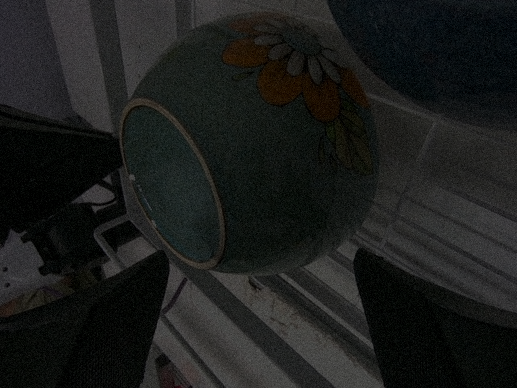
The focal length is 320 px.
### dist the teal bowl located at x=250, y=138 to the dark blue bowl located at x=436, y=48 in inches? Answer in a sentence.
The distance is about 2.7 inches.

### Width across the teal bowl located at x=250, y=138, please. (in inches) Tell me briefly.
Best guess: 5.4 inches.

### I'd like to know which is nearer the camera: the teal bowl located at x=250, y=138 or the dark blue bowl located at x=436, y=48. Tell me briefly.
Going with the dark blue bowl.

